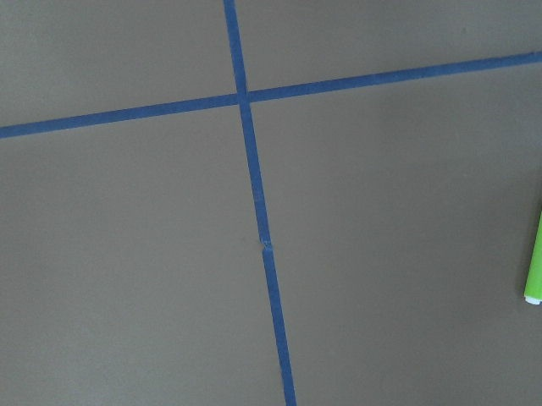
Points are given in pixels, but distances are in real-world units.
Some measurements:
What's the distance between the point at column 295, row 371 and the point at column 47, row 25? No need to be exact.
388 millimeters
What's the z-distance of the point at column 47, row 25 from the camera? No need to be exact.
347 millimeters
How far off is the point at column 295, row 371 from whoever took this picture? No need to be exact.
375 millimeters
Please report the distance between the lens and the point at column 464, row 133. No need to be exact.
362 millimeters
